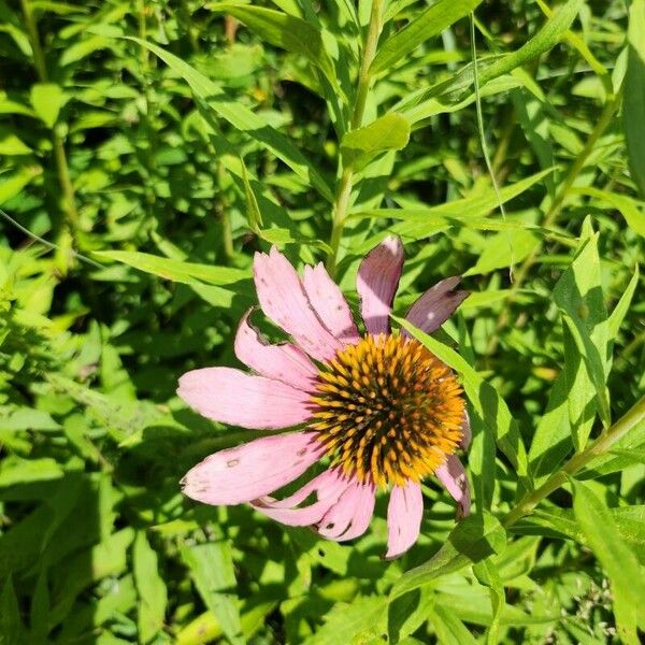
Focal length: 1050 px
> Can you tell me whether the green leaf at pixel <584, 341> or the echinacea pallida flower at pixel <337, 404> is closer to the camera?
the green leaf
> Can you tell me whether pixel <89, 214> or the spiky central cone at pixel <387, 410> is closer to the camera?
the spiky central cone at pixel <387, 410>
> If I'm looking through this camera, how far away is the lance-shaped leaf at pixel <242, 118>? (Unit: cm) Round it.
22 cm
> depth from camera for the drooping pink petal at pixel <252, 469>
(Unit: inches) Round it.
9 in
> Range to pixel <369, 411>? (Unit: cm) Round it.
23 cm
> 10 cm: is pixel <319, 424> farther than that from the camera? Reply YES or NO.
YES
